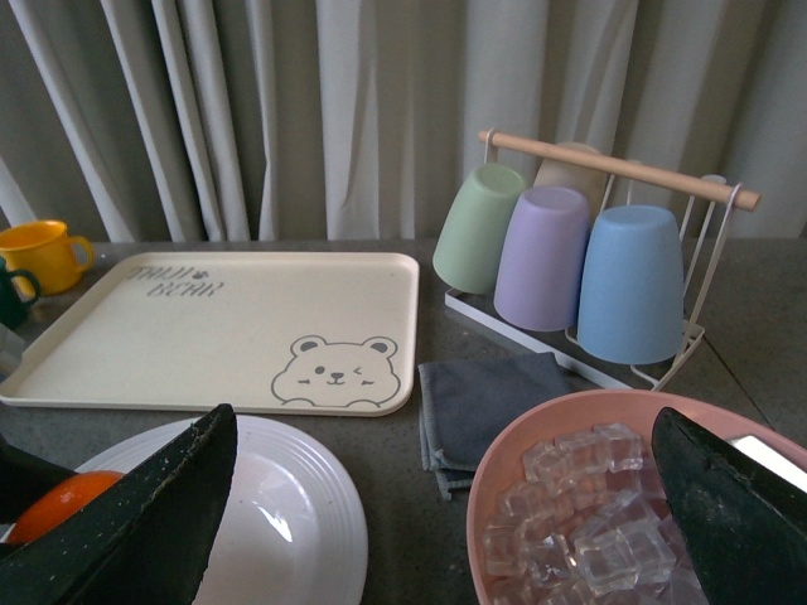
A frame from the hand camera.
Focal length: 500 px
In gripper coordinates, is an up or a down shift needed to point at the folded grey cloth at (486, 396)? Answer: Go down.
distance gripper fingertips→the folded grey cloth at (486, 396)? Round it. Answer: 0.32 meters in a straight line.
